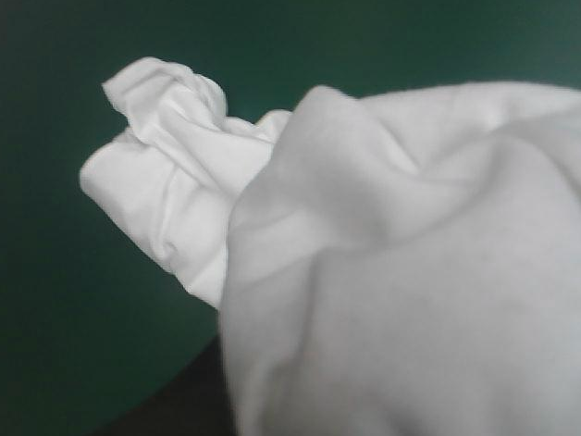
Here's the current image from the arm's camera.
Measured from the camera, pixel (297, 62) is 330 millimetres away.
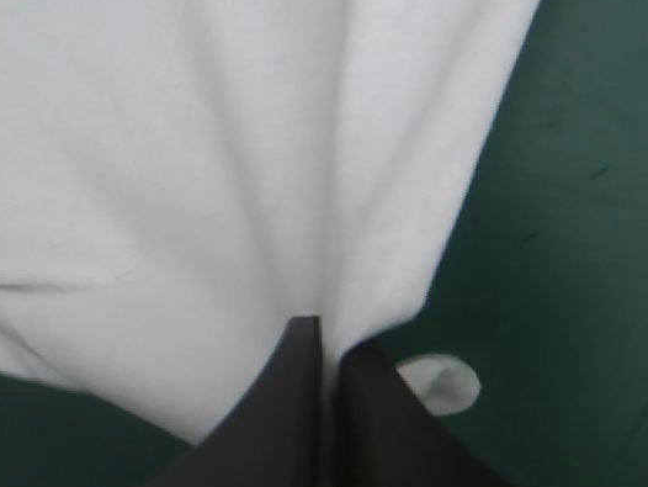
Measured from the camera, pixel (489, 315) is 216 millimetres away.
